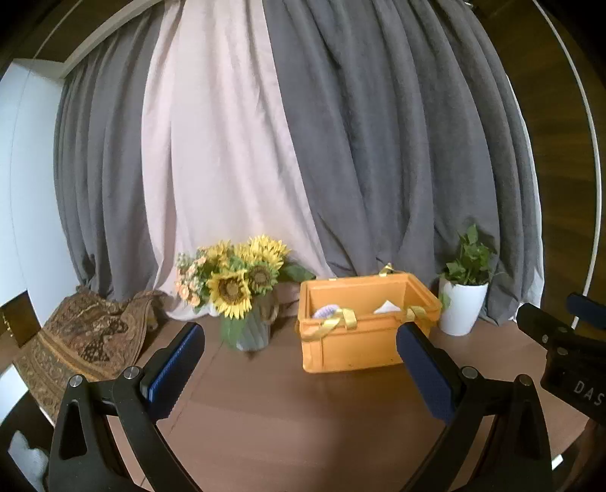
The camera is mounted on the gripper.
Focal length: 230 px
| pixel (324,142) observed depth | 512 mm. |
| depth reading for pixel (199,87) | 453 mm. |
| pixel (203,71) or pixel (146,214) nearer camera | Pixel (203,71). |
